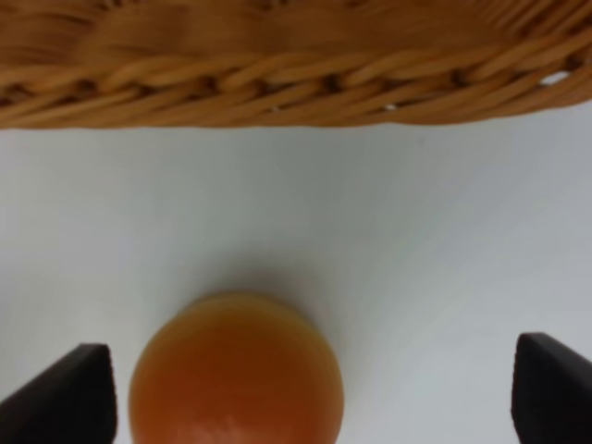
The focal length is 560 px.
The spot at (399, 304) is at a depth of 20.4 cm.
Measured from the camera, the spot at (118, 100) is 12.3 cm away.
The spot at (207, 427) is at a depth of 15.2 cm.
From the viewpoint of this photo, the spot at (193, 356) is 16.1 cm away.
